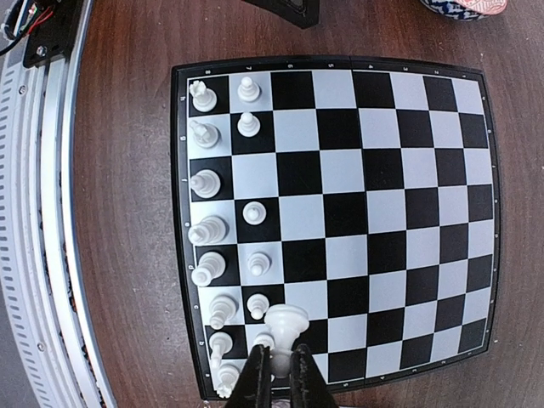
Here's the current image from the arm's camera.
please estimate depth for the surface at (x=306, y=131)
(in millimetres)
204 millimetres
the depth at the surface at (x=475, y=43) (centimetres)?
22.3 centimetres
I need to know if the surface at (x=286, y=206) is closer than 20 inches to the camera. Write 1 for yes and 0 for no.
1
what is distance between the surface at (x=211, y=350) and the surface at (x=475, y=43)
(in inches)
15.3 inches
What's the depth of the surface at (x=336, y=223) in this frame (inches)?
8.0 inches
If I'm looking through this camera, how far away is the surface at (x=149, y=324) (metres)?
0.219 metres
